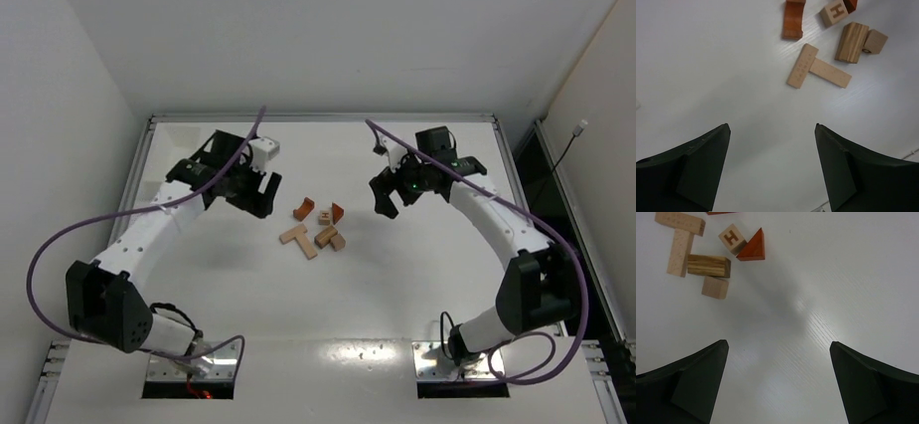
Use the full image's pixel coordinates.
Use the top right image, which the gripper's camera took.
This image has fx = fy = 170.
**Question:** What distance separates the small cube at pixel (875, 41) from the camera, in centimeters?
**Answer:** Approximately 27.5 centimeters.

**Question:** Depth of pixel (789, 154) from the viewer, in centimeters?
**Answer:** Estimated at 34.5 centimeters.

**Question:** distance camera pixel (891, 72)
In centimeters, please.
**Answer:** 31.6 centimeters from the camera.

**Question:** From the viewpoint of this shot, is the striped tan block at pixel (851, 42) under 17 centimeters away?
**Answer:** nope

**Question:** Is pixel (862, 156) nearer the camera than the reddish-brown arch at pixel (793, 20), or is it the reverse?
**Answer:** Closer: pixel (862, 156)

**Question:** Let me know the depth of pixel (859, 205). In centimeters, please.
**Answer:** Close to 7.2 centimeters.

